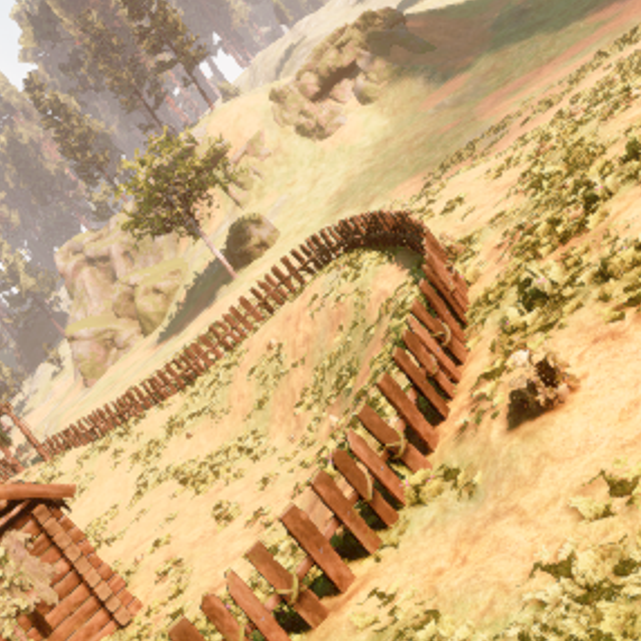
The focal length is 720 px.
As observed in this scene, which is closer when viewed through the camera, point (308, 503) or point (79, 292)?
point (308, 503)

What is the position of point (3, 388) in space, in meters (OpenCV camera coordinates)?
(-34.77, 7.52, 73.56)

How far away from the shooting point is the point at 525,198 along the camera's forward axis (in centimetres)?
1612

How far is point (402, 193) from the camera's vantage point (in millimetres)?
38901

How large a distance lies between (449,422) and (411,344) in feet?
4.04

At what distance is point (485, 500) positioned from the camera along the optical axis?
8.46 m

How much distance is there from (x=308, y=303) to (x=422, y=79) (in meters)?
35.7

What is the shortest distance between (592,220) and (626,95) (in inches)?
240

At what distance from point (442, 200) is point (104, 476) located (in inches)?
710

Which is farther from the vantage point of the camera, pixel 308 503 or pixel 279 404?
pixel 279 404

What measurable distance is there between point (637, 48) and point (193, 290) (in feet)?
104

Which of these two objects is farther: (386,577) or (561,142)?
(561,142)

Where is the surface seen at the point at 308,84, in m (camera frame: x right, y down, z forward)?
(-1.48, -18.74, 58.57)

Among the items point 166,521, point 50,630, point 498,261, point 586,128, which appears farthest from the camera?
point 166,521

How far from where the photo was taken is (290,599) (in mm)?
8269

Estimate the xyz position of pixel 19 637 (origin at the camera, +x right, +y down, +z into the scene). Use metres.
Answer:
(-6.52, 6.84, 14.35)

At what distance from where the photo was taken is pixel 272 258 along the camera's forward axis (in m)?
44.6

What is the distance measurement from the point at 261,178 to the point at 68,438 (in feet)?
98.1

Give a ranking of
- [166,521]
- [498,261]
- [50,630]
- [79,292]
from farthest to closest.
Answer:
[79,292], [166,521], [50,630], [498,261]

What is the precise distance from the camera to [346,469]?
9045 millimetres

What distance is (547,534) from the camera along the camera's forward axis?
23.5 feet

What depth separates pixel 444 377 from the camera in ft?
36.0

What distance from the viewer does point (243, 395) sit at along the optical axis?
2464cm
